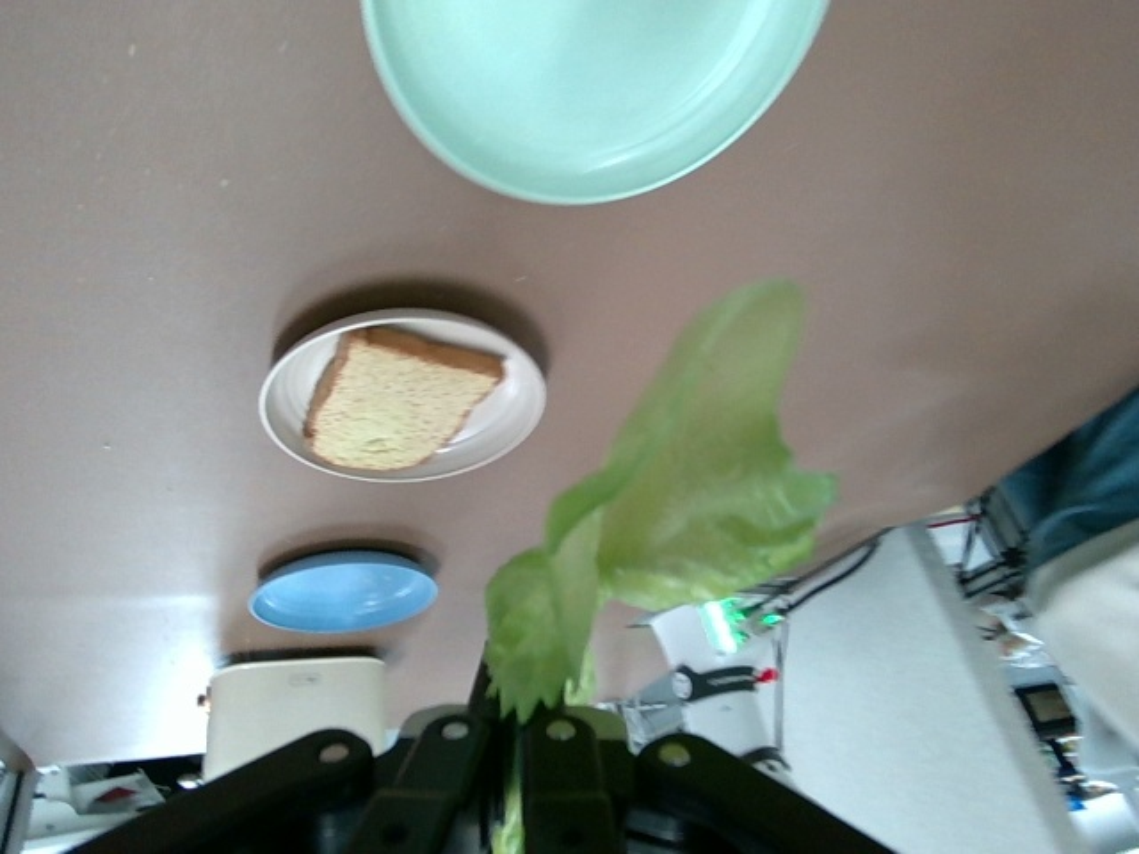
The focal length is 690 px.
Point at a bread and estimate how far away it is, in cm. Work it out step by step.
Pixel: (397, 392)
Edges: (317, 384), (463, 422)
Size in pixels = √((463 - 317)² + (422 - 384)²) = 151 px
True size ≈ 11.0 cm
Distance = focal length × true size / size in pixels = 690 × 11.0 / 151 = 50.3 cm
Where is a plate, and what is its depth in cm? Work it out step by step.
Pixel: (559, 102)
Edges: (394, 102), (771, 102)
Size in pixels = 771 - 394 = 377 px
True size ≈ 18.2 cm
Distance = focal length × true size / size in pixels = 690 × 18.2 / 377 = 33.3 cm
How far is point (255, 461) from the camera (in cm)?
56.5
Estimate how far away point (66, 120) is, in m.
0.313
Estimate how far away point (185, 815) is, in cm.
9.6
